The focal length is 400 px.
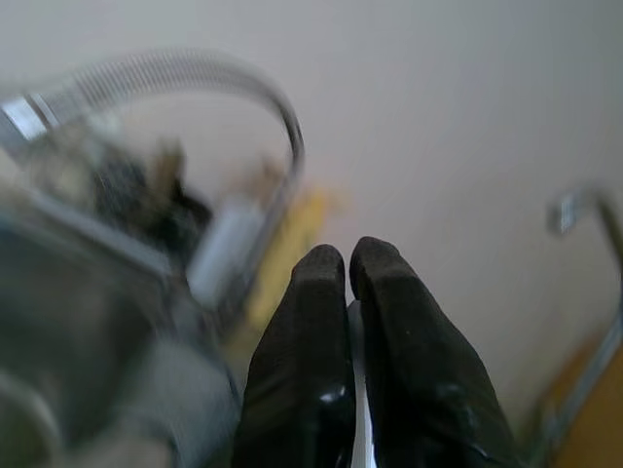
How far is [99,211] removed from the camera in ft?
1.612

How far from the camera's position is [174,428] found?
26.5cm

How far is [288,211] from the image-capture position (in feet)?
1.666

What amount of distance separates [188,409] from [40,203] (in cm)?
38.1

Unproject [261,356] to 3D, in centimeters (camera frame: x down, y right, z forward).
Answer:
(2.0, -0.8, 6.4)

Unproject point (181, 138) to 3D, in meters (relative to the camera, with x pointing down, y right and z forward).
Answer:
(-0.120, -0.173, 0.522)

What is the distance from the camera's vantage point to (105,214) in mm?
490

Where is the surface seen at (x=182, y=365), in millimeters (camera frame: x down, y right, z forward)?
(119, -114, 345)

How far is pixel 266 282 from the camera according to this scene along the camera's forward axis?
0.451 m

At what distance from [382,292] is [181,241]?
1.484 feet

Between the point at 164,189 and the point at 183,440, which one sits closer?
the point at 183,440

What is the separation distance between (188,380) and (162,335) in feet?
0.272

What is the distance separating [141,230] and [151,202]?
1.53 inches

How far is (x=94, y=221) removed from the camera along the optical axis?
0.484 meters

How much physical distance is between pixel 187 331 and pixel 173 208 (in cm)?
15.1

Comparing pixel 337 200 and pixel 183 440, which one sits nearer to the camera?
pixel 183 440

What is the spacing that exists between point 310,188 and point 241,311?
0.193 m

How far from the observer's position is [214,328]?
44.5 centimetres

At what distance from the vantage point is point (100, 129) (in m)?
0.514

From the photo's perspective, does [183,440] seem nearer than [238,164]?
Yes

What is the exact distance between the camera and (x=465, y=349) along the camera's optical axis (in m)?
0.061
